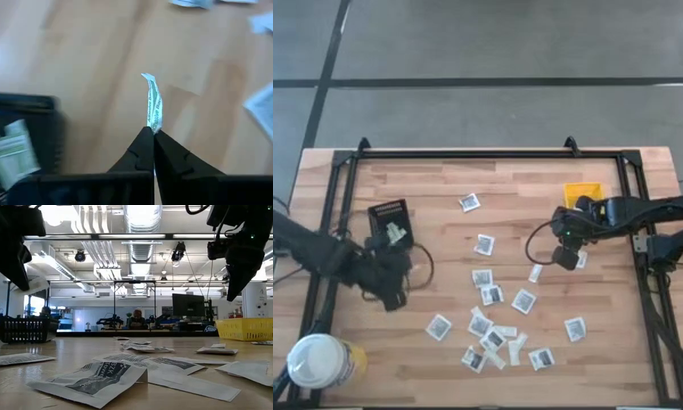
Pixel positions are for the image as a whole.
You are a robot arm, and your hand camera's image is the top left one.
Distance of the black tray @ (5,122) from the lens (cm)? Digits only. 21.5
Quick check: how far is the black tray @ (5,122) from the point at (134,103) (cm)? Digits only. 15.2
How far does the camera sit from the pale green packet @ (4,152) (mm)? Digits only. 207
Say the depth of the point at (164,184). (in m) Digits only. 0.079
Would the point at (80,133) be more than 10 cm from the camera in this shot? yep
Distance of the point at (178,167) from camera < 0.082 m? yep
